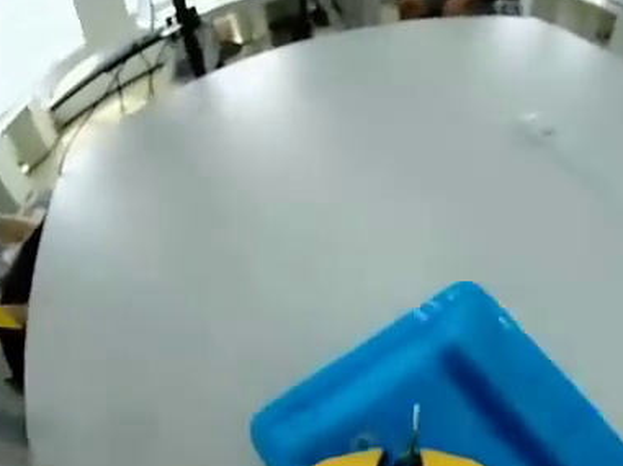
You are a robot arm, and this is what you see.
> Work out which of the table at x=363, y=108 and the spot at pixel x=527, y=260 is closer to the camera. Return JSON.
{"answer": "spot at pixel x=527, y=260"}
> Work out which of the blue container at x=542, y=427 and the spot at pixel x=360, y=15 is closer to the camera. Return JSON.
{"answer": "blue container at x=542, y=427"}
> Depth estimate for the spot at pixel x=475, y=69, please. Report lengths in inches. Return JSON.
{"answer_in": 16.9}
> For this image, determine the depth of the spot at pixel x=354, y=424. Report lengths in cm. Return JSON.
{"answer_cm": 16.2}
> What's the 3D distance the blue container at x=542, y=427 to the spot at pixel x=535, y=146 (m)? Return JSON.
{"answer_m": 0.283}
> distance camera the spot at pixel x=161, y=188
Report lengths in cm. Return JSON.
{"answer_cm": 35.4}
